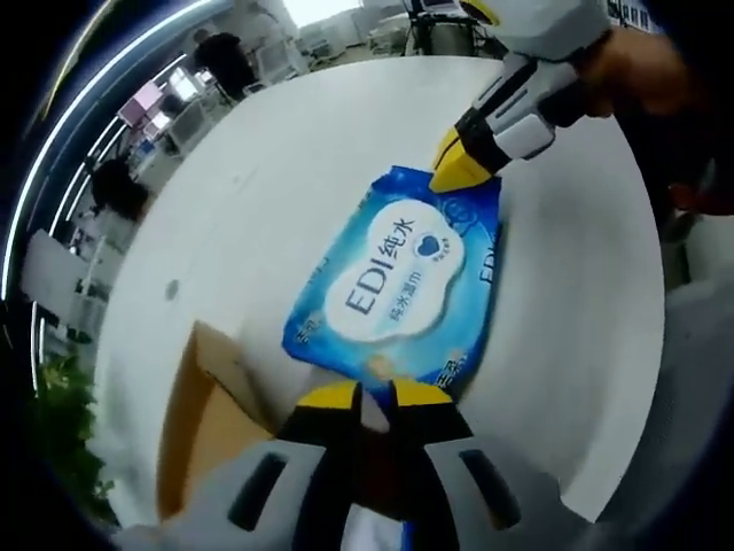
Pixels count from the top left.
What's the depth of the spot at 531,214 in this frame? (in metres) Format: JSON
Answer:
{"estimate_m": 0.180}
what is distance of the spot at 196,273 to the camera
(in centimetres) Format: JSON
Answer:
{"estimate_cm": 27.8}
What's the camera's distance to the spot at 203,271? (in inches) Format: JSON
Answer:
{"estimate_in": 10.8}
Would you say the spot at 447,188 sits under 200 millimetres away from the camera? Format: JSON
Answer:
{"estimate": true}
